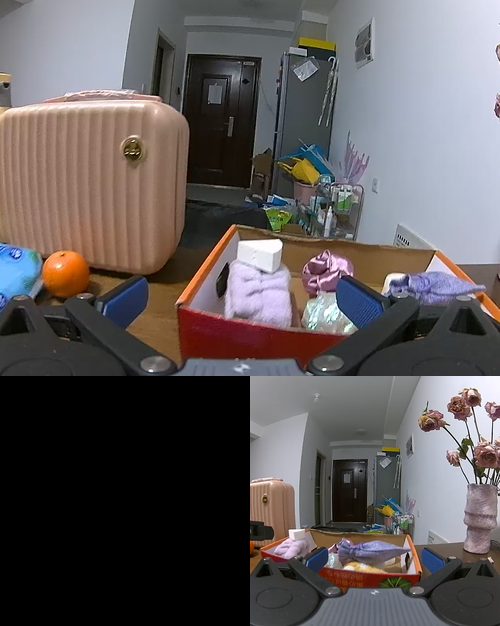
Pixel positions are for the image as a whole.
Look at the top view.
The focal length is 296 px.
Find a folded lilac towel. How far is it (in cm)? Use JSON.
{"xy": [258, 292], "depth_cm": 24.4}
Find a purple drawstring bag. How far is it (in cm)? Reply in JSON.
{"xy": [433, 288], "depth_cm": 22.7}
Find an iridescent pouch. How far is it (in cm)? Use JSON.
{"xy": [323, 315], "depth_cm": 26.1}
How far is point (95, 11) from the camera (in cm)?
205.7
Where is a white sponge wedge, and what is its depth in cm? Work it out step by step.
Location: (259, 254)
Opposite edges: (259, 239), (259, 269)
Size in pixels = 269 - 239 = 30 px
True size ≈ 2.9 cm
Distance = focal length × true size / size in pixels = 296 × 2.9 / 30 = 28.6 cm
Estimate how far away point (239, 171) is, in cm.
464.2
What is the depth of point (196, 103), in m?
4.359
